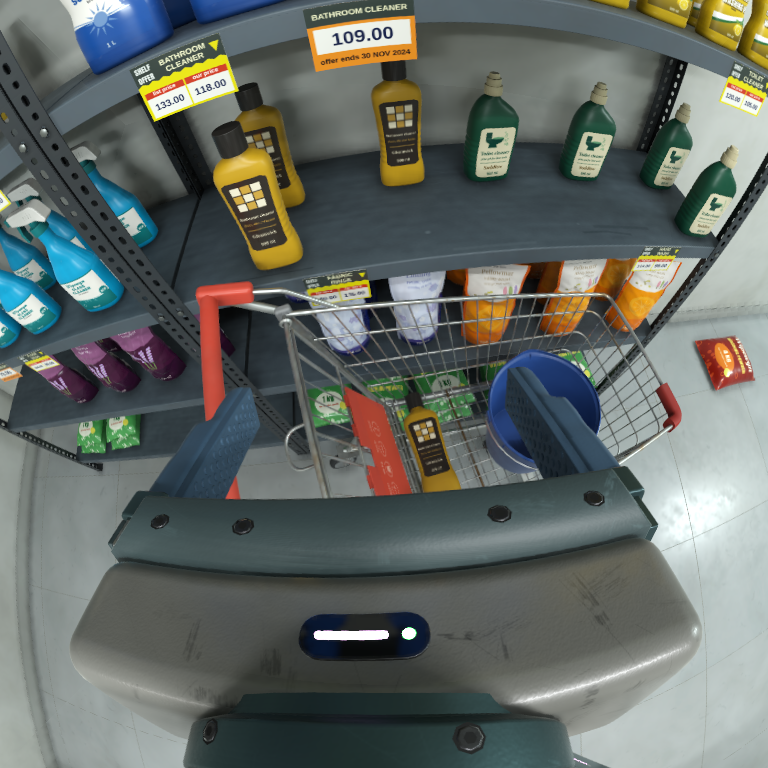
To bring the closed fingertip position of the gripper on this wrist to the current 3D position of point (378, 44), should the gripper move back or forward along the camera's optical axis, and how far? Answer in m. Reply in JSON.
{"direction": "forward", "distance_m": 0.099}

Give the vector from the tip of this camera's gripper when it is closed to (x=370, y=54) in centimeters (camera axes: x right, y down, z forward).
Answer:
(-1.1, -32.3, 10.8)

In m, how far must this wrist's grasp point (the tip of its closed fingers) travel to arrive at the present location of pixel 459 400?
1.06

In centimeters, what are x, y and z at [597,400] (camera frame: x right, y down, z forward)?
(40.7, 3.1, 65.2)

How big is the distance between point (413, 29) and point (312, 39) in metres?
0.10

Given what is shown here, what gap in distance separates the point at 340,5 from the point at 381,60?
7.3cm

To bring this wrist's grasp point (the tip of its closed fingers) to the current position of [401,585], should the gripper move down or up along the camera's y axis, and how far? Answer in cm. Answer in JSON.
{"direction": "down", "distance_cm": 2.6}

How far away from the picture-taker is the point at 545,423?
0.12 m

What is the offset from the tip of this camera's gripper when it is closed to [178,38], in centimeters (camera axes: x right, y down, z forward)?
(-21.1, -36.5, 7.6)

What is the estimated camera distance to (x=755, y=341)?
140.4 centimetres

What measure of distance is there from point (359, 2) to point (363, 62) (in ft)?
0.22

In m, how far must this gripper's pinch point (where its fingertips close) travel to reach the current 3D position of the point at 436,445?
0.67

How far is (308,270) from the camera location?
0.57 metres

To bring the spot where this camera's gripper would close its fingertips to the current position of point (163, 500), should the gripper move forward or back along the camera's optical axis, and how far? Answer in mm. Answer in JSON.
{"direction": "back", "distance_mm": 88}

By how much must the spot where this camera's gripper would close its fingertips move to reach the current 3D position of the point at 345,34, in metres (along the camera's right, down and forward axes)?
(-0.034, -0.331, 0.086)

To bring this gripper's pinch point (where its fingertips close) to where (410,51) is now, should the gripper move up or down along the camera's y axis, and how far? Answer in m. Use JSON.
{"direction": "up", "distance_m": 0.328}

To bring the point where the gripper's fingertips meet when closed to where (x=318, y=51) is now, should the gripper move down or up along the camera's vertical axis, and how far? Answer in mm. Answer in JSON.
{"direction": "up", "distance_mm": 321}

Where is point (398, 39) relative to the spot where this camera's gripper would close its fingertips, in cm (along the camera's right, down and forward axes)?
(1.6, -33.2, 9.5)

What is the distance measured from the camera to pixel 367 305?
582 mm

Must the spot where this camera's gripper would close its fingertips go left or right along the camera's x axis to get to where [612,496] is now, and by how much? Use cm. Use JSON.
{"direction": "right", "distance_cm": 4.9}
